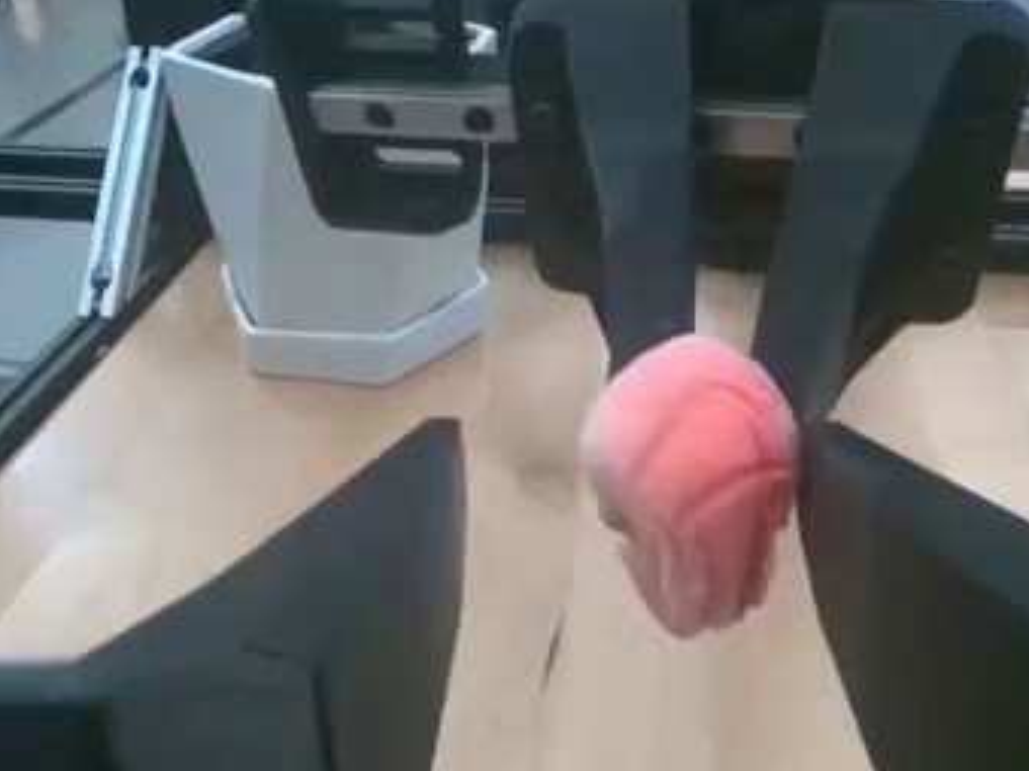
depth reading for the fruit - 10.5 cm
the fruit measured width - 2.3 cm
